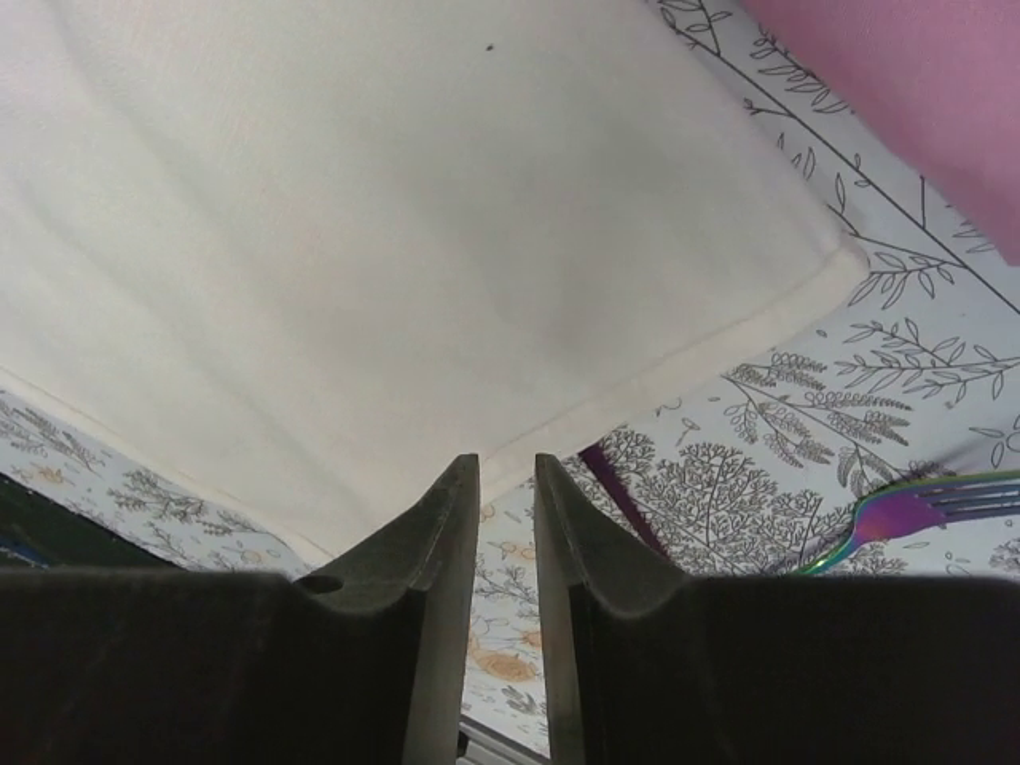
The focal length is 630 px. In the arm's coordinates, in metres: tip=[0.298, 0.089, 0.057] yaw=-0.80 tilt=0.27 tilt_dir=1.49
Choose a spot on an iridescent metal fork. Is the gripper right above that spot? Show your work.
Iridescent metal fork: at (909, 509)
Spot straight below the gripper: (535, 356)
Offset right in the image: about 0.119 m
Offset up in the image: about -0.044 m
Image right, in the arm's axes = (cos(yaw), sin(yaw)) = (cos(-0.80), sin(-0.80)) = (0.697, -0.717)
Image up, in the arm's axes = (-sin(yaw), cos(yaw)) = (0.717, 0.697)
Move = offset right * image right + offset up * image up = 0.119 * (0.697, -0.717) + (-0.044) * (0.717, 0.697) = (0.051, -0.116) m
Goal = tip + move = (0.298, 0.089) + (0.051, -0.116) = (0.349, -0.027) m
Length of the move = sqrt(0.051^2 + (-0.116)^2) = 0.127 m
Lined up (within 0.02 m)? 0.127 >= 0.02, so no
